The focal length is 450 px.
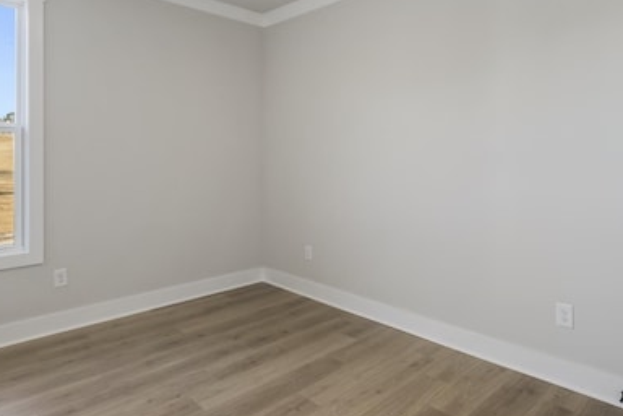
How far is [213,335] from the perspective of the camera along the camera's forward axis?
3185 millimetres

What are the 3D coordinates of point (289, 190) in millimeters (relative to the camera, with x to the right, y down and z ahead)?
(-198, -173, 4101)

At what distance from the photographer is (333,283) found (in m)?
3.79

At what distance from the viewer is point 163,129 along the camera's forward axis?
3.60 m

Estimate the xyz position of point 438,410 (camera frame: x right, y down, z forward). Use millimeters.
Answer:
(623, 971, 2306)

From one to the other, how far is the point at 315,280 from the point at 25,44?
278cm

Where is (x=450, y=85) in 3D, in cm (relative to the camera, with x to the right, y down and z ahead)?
(90, -81, 284)

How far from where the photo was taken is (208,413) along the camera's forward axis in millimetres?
2290

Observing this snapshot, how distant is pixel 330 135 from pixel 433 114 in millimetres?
998

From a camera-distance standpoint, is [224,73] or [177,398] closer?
[177,398]

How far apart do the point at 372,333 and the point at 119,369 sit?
162cm

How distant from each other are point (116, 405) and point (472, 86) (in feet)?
8.69

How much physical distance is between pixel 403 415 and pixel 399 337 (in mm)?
916

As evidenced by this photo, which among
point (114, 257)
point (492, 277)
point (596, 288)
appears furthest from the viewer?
point (114, 257)

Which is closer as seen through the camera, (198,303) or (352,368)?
(352,368)

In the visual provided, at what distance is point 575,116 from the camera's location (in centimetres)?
231

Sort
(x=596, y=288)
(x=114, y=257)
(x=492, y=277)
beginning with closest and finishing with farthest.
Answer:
1. (x=596, y=288)
2. (x=492, y=277)
3. (x=114, y=257)

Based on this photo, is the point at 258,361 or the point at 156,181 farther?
the point at 156,181

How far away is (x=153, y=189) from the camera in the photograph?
3606 mm

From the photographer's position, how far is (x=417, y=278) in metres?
3.17

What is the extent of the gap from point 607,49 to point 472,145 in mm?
860

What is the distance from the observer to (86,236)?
3.31 meters

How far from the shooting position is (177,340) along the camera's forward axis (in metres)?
3.10
